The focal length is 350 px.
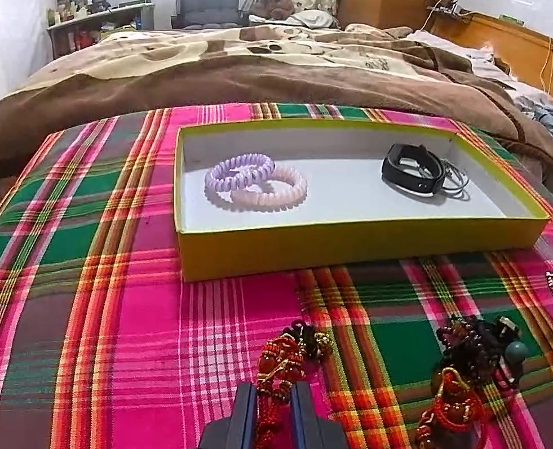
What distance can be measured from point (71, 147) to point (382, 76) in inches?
33.37

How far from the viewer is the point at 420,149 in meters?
0.305

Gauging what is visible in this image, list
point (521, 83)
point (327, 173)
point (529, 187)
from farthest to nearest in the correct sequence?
point (521, 83) > point (529, 187) > point (327, 173)

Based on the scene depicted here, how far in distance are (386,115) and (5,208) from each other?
17.56 inches

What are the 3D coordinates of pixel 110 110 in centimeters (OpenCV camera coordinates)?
(-32.9, -24.8, 62.5)

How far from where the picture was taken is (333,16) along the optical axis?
2.505 metres

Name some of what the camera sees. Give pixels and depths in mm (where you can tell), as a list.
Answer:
- red beaded bracelet [281, 358]
- black band [411, 169]
- yellow box [335, 245]: 188 mm
- plaid cloth [110, 358]: 142 mm
- brown blanket [252, 70]: 794 mm

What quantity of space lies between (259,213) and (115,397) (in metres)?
0.147

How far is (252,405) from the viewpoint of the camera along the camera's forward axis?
9.4 centimetres

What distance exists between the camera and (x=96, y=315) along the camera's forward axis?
0.162 metres

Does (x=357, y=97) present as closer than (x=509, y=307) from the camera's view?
No

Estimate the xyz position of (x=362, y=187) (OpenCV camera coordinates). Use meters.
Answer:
(0.068, -0.031, 0.271)

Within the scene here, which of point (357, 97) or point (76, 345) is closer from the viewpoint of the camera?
point (76, 345)

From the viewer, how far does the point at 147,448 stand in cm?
11.1

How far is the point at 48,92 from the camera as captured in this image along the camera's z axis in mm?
632

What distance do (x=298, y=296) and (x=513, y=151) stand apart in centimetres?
93.2

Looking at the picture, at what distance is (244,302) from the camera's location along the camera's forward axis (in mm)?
175

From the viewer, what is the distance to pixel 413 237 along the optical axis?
19.7 centimetres
